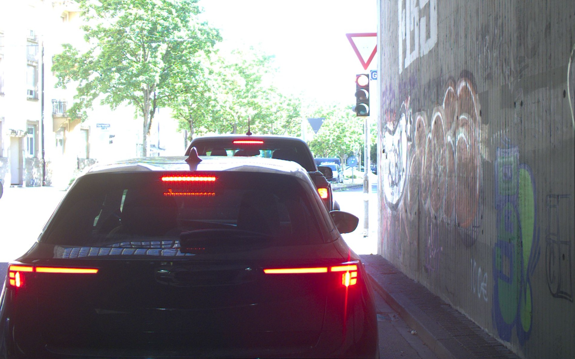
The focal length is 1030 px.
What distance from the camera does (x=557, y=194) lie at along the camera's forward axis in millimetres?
6670

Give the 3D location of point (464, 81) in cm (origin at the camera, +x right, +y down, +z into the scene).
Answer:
(168, -89, 967)

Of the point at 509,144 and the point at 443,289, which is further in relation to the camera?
the point at 443,289

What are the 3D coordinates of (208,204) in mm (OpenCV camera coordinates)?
(-370, 135, 4904)

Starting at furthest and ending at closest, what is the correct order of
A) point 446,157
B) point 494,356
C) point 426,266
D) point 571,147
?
point 426,266 → point 446,157 → point 494,356 → point 571,147

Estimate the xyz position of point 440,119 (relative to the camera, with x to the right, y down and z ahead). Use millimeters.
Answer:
(1669, -605, 11044)

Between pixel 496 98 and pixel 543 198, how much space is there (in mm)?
1625

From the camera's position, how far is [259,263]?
4353 mm

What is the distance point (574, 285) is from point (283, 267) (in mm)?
2593

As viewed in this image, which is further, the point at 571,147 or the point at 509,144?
the point at 509,144

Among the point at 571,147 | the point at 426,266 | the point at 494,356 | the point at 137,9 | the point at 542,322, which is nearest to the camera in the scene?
the point at 571,147

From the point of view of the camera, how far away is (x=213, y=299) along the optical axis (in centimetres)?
428

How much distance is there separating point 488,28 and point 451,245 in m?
2.57

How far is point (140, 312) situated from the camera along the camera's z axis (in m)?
4.33

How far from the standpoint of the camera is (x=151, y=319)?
4.38 m

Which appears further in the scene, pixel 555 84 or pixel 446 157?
pixel 446 157

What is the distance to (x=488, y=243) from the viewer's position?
8653 mm

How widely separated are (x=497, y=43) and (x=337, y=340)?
447 centimetres

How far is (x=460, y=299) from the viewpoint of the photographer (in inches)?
389

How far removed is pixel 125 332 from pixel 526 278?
3.89 meters

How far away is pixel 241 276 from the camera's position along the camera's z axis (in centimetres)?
423

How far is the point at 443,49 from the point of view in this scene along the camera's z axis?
10.9m

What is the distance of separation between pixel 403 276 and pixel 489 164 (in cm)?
458
